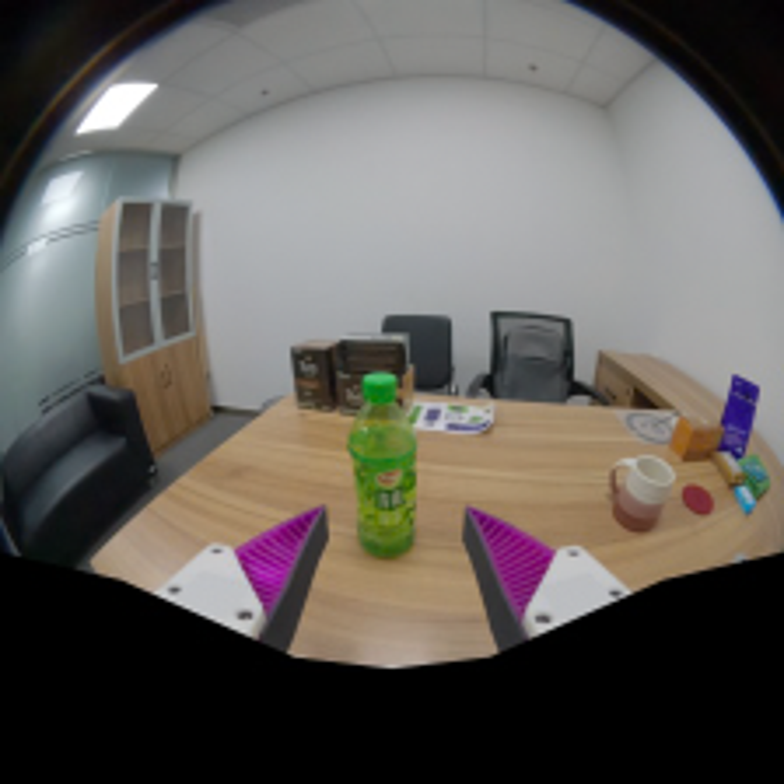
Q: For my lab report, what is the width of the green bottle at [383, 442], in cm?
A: About 5.1 centimeters.
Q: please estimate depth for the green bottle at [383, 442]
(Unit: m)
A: About 0.243 meters.
